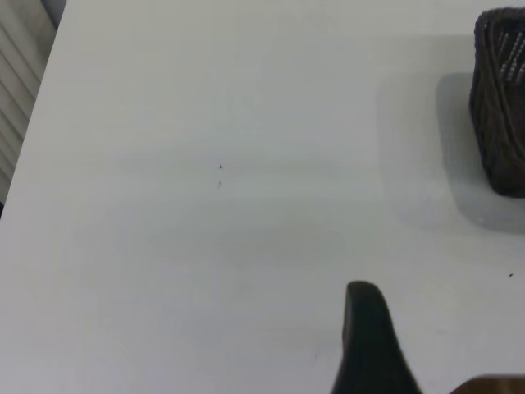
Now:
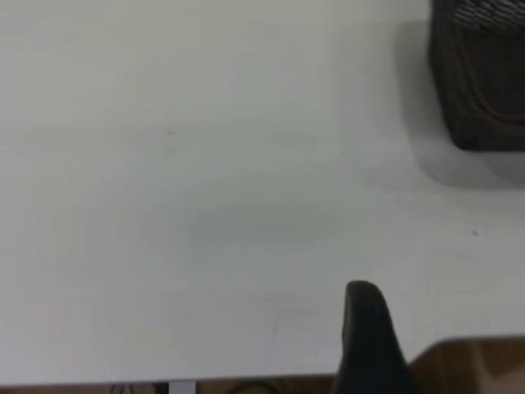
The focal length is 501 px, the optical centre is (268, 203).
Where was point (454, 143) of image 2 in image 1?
[492, 189]
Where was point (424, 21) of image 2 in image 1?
[471, 74]
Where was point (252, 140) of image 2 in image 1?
[299, 175]
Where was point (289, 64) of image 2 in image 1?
[338, 107]
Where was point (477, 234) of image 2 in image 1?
[513, 278]
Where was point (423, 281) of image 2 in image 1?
[459, 319]
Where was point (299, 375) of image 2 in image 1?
out of view
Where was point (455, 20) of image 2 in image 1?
[498, 76]
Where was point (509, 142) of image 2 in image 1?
out of view
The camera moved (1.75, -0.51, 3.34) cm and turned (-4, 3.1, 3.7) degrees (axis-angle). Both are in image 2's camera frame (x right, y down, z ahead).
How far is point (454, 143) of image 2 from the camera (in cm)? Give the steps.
Same point in image 1: (492, 189)
Lens distortion: small
Corrected for the turn = (492, 189) rotated by (4, -3.1, -3.7) degrees = (459, 141)
Shift in x = 459 − 454 = 5 px, too small to triangulate
Depth ≈ 49.6 cm
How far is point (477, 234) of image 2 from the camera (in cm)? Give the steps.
Same point in image 1: (513, 278)
Lens distortion: small
Corrected for the turn = (513, 278) rotated by (4, -3.1, -3.7) degrees = (482, 227)
Shift in y = 227 − 234 = -7 px, too small to triangulate
Depth ≈ 45.7 cm
